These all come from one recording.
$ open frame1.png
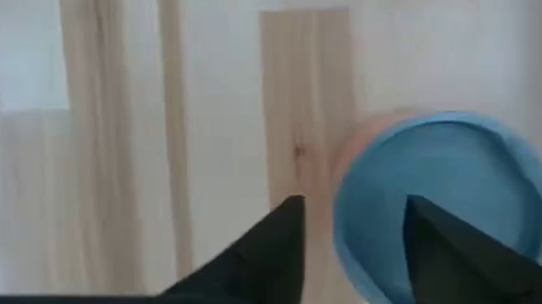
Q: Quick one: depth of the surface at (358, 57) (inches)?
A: approximately 6.7 inches
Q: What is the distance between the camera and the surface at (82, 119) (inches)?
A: approximately 7.6 inches
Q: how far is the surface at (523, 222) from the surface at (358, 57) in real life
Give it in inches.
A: approximately 3.5 inches
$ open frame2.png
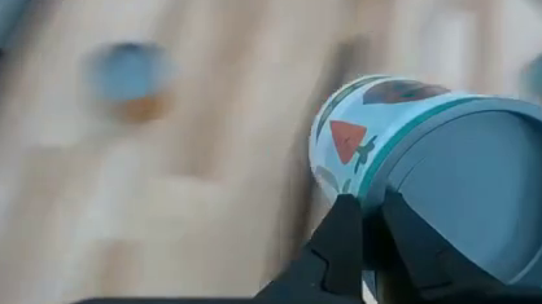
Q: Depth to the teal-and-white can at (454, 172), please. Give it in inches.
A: approximately 4.3 inches
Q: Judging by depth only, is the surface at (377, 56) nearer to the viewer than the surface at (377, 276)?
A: no
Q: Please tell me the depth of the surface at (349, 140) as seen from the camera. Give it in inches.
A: approximately 4.7 inches
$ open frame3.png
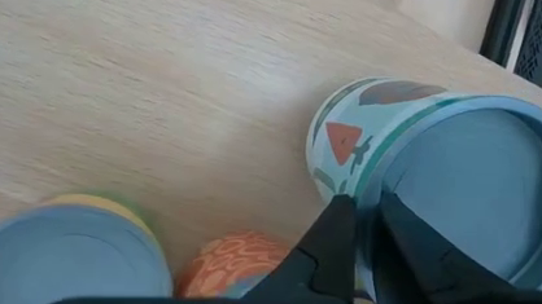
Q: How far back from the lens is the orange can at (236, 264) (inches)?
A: approximately 5.8 inches
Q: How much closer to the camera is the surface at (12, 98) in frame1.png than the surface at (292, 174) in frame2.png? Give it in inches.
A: 9.5 inches
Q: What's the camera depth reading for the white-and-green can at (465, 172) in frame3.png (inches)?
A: approximately 4.3 inches
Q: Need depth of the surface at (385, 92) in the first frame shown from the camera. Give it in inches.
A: approximately 6.7 inches
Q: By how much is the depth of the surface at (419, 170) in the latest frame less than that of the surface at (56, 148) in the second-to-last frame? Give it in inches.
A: 12.9 inches
